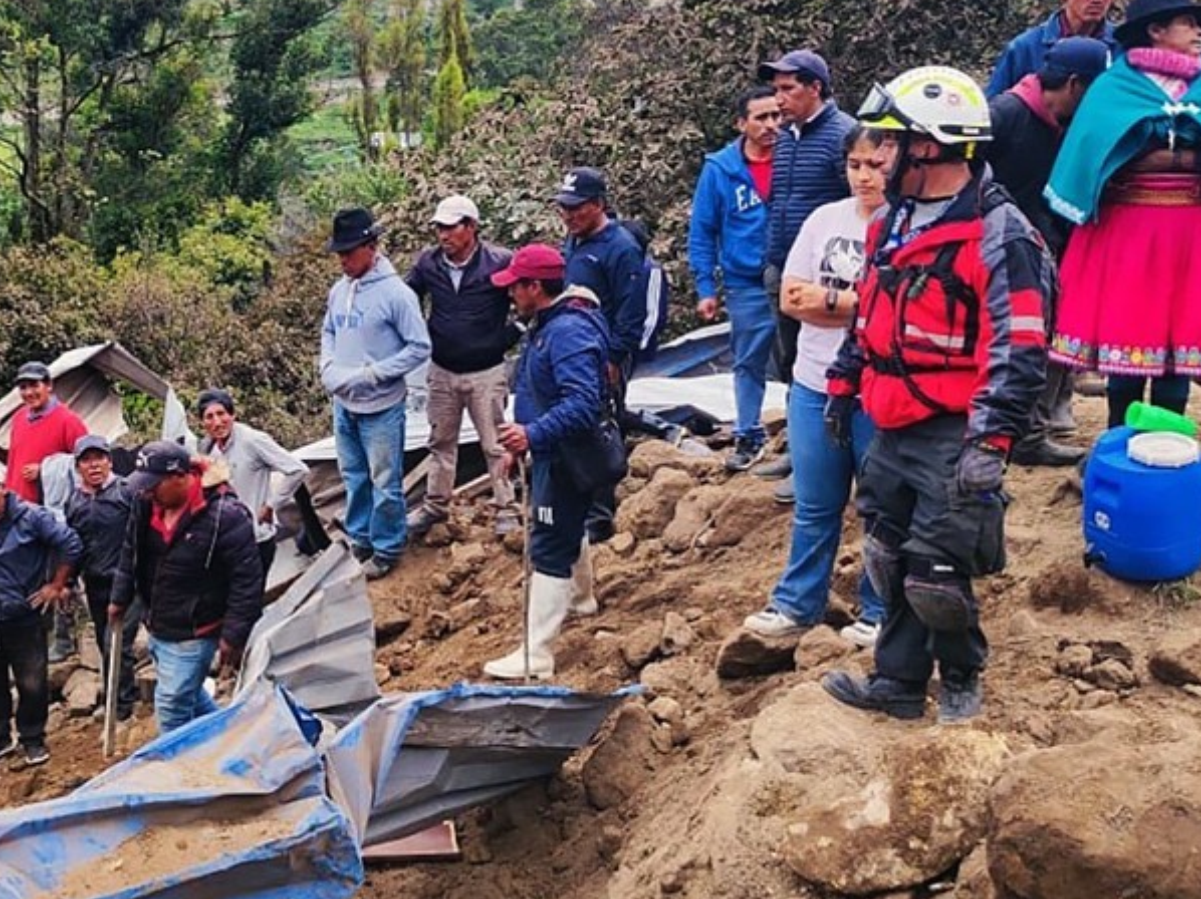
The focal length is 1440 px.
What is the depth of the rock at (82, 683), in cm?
767.6
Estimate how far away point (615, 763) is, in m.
4.734
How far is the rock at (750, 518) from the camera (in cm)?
637.1
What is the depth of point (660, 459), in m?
7.652
